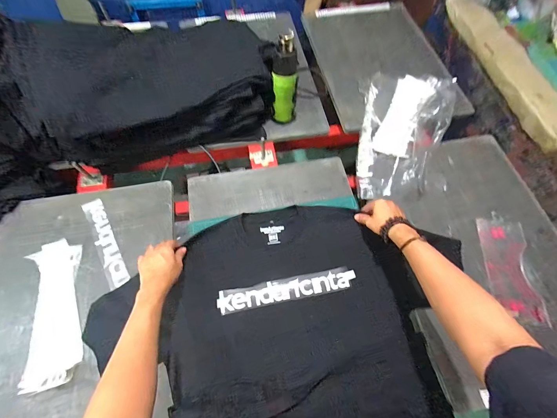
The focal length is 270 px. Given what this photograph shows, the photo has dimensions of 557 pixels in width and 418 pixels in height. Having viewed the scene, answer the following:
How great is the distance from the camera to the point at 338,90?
980mm

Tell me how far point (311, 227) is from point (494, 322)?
16.38 inches

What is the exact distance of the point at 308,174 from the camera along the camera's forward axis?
2.615 ft

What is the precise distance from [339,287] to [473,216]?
429 millimetres

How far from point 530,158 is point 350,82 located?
91.1cm

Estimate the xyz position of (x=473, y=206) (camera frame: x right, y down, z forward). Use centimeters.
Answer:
(53.7, -0.6, 75.1)

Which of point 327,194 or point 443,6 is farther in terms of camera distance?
point 443,6

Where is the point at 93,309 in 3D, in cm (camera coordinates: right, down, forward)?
(-40.9, 22.3, 60.5)

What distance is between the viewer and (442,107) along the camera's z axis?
2.723 ft

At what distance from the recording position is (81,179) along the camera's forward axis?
0.783 meters

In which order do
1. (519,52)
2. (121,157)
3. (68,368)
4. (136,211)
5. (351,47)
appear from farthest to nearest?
(519,52) → (351,47) → (121,157) → (136,211) → (68,368)

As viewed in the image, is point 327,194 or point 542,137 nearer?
point 327,194

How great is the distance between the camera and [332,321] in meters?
0.628

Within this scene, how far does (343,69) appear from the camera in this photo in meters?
1.016

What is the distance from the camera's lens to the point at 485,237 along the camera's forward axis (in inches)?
27.85

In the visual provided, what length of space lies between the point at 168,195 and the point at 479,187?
87.9 centimetres

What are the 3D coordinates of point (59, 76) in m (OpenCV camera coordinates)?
(-0.566, -0.340, 0.703)

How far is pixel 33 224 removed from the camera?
69.2 cm

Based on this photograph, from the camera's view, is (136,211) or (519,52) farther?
(519,52)

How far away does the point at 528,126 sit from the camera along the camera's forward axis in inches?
47.89

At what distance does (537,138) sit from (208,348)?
154.2 centimetres

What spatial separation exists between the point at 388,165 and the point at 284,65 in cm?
40.0

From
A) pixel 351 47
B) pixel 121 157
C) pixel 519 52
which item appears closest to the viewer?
pixel 121 157
